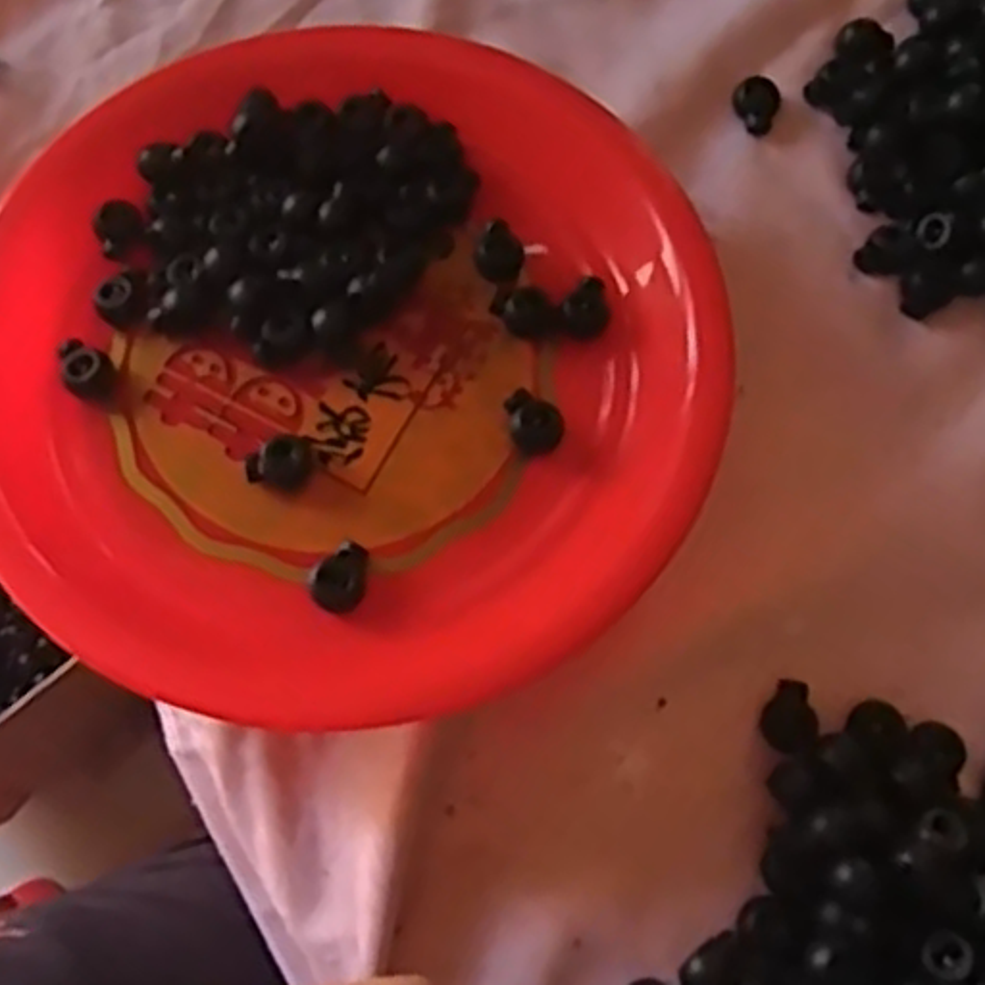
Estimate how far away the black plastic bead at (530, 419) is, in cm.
38.5
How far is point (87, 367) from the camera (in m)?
0.401
